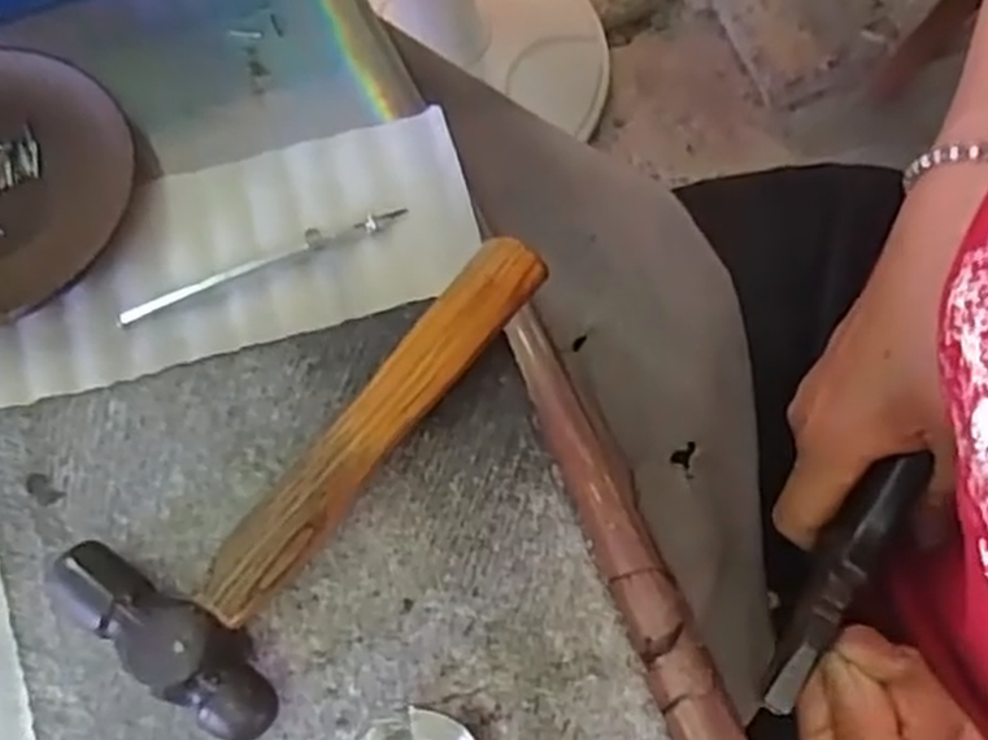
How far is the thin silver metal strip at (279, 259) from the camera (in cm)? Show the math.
Endpoints: (119, 316), (406, 207)
Physical size ≈ 11.1 cm
Apparent size = sqrt((406 - 119)^2 + (316 - 207)^2) = 307 px
Focal length ≈ 940 px
Depth = focal length * physical size / apparent size = 940 * 11.1 / 307 = 34.0 cm
